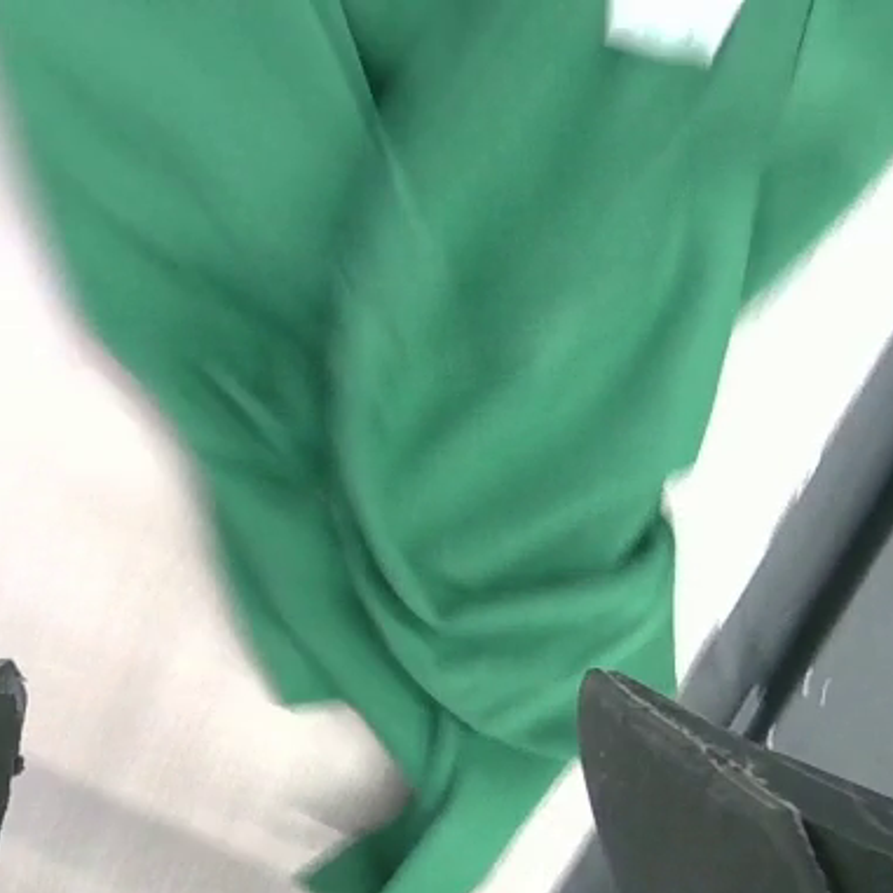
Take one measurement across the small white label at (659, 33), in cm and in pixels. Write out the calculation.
Actual size ~ 3.1 cm
Edges: (608, 33), (727, 33)
Apparent size = 727 - 608 = 119 px
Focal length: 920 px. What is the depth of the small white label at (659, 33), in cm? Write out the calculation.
Distance from the camera = focal length * actual size / apparent size = 920 * 3.1 / 119 = 24.0 cm
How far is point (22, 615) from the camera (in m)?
0.316
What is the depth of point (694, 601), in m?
0.305
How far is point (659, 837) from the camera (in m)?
0.114
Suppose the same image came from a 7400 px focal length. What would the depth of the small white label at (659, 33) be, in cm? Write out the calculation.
Distance from the camera = focal length * actual size / apparent size = 7400 * 3.1 / 119 = 192.8 cm
